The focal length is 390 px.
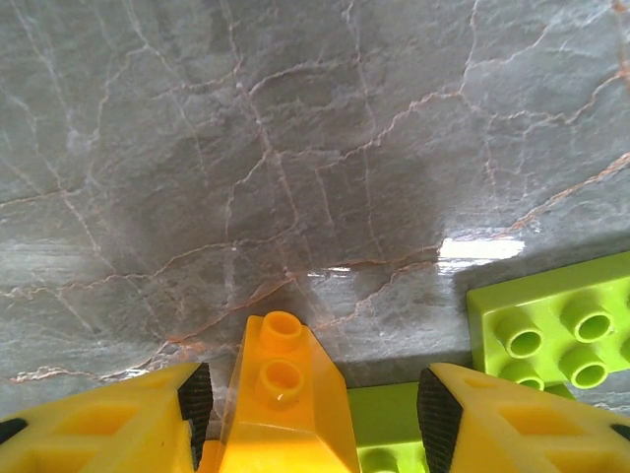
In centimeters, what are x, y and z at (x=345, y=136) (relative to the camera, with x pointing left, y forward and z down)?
(-0.7, 8.1, -2.1)

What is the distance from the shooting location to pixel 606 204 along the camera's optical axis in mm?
91

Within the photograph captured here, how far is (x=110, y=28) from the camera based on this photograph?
0.229ft

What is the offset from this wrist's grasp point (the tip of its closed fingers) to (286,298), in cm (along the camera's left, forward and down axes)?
(0.7, 0.5, -1.9)

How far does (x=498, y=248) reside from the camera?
0.312 ft

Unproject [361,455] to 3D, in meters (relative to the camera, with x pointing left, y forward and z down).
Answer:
(-0.013, 0.099, 0.056)

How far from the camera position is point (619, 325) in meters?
0.10

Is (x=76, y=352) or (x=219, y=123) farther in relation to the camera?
(x=76, y=352)

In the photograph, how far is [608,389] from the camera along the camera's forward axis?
12.0 centimetres

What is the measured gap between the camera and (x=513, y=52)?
0.07 meters

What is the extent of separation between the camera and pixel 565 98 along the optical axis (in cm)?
8.0

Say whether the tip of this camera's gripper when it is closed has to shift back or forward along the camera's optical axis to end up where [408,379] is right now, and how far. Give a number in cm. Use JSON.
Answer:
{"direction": "forward", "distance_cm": 2.0}

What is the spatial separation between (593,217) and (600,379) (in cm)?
4.2

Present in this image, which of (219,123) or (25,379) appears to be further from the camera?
(25,379)

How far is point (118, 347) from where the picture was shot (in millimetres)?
103

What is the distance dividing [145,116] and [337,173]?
0.04 m

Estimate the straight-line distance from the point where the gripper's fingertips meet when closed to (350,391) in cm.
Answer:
2.4

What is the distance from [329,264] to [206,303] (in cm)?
3.3

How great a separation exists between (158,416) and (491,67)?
89 mm

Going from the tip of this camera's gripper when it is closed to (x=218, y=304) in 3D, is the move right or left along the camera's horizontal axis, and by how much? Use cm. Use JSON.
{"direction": "left", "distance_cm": 2.5}

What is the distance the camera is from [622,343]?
0.323 feet

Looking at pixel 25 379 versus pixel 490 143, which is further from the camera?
pixel 25 379

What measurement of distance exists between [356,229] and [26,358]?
0.09 m

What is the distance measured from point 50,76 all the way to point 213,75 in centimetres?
3.1

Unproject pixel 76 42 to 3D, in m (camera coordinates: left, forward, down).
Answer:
(0.043, 0.071, -0.036)
